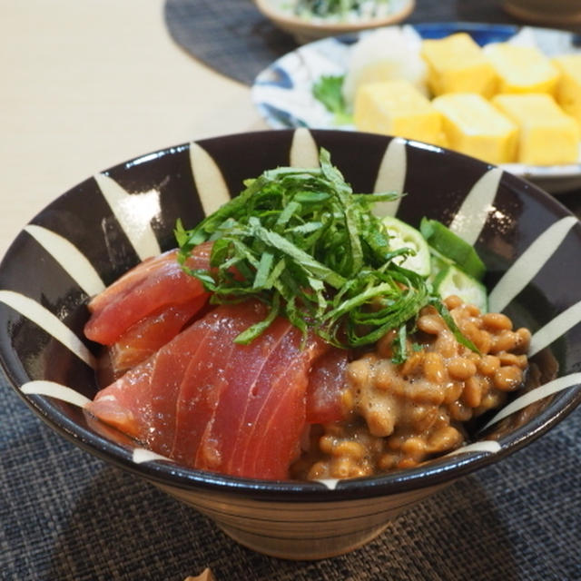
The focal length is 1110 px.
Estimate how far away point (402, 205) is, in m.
0.396
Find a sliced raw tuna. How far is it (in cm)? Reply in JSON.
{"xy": [220, 395], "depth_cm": 31.4}
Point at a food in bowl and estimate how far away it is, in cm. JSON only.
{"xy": [302, 339], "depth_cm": 31.9}
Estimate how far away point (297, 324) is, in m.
0.321
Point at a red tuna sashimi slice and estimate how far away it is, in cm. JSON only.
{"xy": [215, 377], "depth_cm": 31.8}
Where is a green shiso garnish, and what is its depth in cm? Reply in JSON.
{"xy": [311, 258], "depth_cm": 32.6}
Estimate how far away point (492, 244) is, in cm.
37.7
